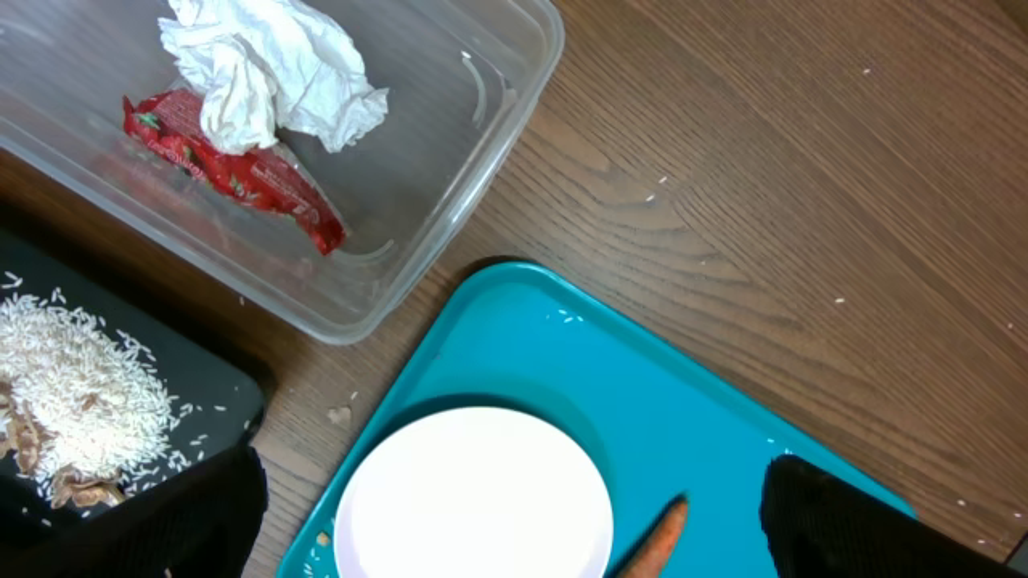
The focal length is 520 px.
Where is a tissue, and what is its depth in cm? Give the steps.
Pixel: (269, 58)
Edges: (185, 77), (365, 77)
Span in the image = 365 − 185 = 180 px
True span ≈ 9.6 cm
Distance from the camera = focal length × true span / span in the image = 520 × 9.6 / 180 = 27.7 cm
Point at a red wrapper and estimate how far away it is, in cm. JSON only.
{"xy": [254, 177], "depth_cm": 29.1}
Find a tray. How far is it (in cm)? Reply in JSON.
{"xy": [530, 350], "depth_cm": 35.7}
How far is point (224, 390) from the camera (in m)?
0.337
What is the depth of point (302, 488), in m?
0.356
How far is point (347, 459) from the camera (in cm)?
34.3
